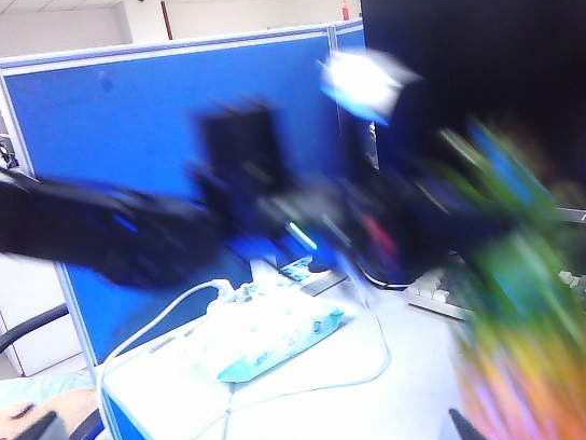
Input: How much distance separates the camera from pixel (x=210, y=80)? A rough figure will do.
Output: 83 cm.
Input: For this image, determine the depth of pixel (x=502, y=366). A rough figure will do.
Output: 28 cm.
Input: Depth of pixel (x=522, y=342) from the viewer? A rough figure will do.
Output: 27 cm.
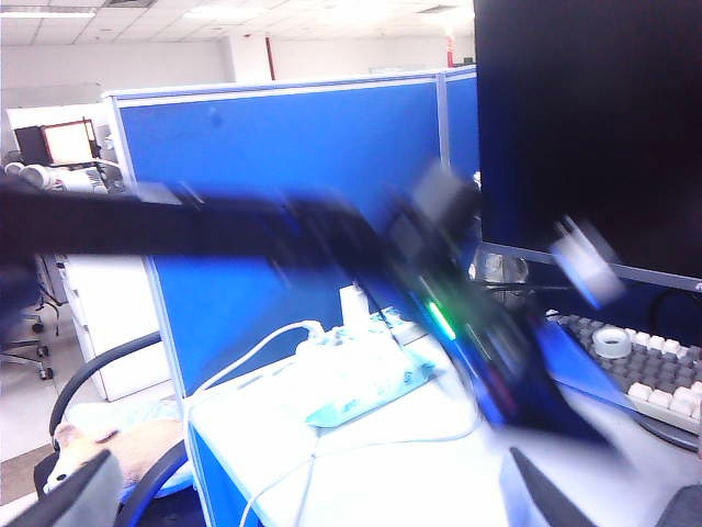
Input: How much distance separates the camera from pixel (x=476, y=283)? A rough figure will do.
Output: 36 cm.
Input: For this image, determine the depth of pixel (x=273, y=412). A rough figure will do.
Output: 73 cm.
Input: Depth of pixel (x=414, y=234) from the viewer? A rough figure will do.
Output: 36 cm.
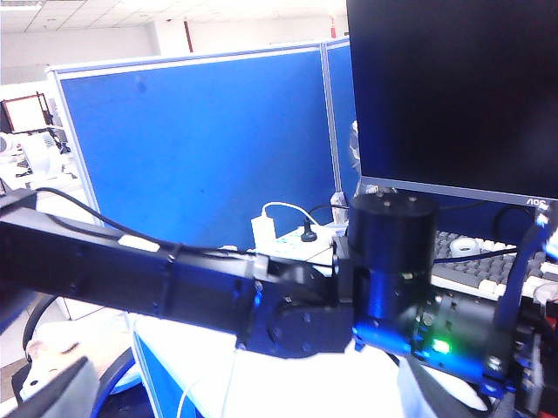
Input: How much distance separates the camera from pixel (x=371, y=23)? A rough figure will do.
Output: 66 cm.
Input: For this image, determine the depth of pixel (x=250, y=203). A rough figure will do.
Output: 92 cm.
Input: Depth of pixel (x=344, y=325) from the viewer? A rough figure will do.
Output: 28 cm.
